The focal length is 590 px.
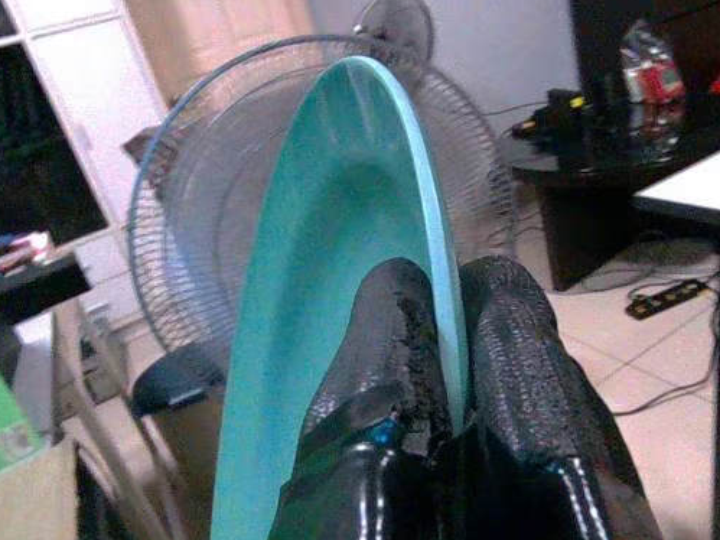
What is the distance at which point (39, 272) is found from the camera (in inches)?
40.28

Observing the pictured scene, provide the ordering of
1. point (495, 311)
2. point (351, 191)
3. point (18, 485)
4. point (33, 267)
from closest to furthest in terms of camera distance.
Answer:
point (495, 311) → point (351, 191) → point (18, 485) → point (33, 267)

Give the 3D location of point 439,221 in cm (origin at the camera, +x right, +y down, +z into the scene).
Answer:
(1.1, -0.7, 8.0)

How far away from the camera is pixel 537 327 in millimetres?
72

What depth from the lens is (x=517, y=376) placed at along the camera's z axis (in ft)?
0.213

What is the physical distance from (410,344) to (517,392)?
0.013 m

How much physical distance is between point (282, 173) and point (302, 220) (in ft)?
0.057

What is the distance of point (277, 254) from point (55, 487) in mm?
391

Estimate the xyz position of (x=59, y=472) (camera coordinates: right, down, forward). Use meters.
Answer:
(-0.246, 0.166, 0.508)

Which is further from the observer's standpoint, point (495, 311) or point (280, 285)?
point (280, 285)

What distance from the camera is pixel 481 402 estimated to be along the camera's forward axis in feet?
0.215

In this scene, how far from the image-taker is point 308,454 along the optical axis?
6.4cm

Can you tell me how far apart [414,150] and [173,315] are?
600 millimetres

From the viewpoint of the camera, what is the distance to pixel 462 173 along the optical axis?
69.0cm

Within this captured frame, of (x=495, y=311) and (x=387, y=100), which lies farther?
(x=387, y=100)

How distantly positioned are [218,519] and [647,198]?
0.566 metres

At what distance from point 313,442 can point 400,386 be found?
0.036 ft

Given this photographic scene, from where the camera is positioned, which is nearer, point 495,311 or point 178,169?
point 495,311

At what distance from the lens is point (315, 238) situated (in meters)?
0.199

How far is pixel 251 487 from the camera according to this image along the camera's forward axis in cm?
22.5

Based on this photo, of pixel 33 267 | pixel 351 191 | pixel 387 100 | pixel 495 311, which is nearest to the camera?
pixel 495 311

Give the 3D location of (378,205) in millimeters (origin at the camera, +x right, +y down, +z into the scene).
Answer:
(5, -18, 159)

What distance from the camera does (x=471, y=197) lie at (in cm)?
69.5
